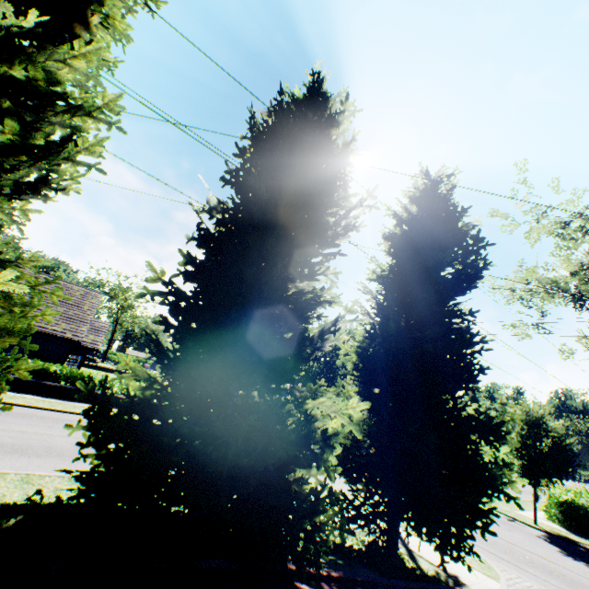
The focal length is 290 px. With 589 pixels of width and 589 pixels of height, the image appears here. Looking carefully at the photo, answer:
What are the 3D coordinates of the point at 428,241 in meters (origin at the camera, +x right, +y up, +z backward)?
(4.56, 1.80, -10.04)

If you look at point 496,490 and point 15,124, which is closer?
point 15,124

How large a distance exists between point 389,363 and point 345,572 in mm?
4292

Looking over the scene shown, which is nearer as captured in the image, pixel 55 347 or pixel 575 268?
pixel 55 347

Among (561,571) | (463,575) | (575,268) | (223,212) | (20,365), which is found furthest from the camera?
(575,268)

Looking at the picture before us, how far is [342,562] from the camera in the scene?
6.27 metres

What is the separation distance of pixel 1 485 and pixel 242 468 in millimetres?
6173

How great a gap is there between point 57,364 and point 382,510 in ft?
66.8

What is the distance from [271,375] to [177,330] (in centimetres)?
190

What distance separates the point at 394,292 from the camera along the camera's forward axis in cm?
950

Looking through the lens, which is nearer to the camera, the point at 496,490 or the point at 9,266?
the point at 9,266

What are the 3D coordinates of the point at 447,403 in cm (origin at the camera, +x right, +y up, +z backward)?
(432, -307, -830)

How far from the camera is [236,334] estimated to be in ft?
14.4

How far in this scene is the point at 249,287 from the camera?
17.9 ft

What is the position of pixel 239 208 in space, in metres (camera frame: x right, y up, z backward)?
(-1.12, 1.76, -6.02)

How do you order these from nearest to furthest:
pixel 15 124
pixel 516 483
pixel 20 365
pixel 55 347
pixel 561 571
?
pixel 15 124 < pixel 20 365 < pixel 516 483 < pixel 561 571 < pixel 55 347

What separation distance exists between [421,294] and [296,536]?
7.13 m

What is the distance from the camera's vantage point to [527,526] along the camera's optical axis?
15.2 meters

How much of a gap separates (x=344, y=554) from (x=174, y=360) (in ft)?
19.7

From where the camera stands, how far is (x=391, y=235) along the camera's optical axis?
9812 mm

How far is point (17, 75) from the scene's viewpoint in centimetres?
372

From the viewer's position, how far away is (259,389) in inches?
226

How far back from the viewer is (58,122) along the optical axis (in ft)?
15.0
